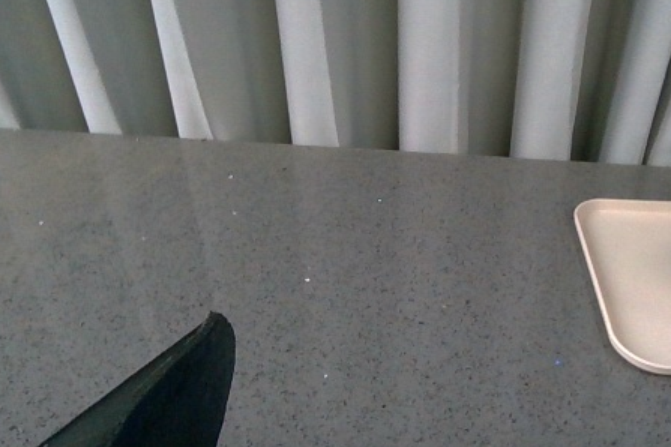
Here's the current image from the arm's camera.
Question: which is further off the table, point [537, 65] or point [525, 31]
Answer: It's point [525, 31].

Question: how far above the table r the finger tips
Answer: The drop is 9.5 in.

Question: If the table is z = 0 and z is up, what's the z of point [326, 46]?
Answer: Its height is 5.0 in.

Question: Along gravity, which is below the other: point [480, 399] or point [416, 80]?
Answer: Point [480, 399] is lower.

